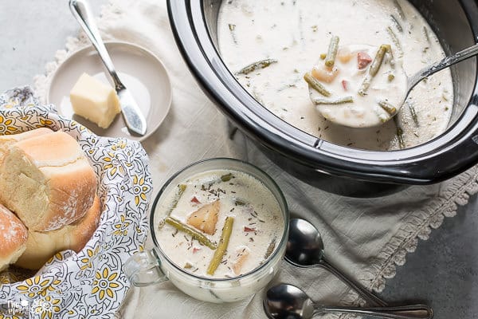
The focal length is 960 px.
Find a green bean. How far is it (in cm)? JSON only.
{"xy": [221, 246], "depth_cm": 86.4}
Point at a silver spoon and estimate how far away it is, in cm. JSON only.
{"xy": [315, 256], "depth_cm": 91.9}
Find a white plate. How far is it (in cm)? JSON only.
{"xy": [130, 74], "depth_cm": 103.4}
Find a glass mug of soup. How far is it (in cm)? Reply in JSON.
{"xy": [214, 231], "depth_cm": 87.4}
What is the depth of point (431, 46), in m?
1.02
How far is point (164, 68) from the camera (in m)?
1.02
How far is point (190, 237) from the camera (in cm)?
87.5
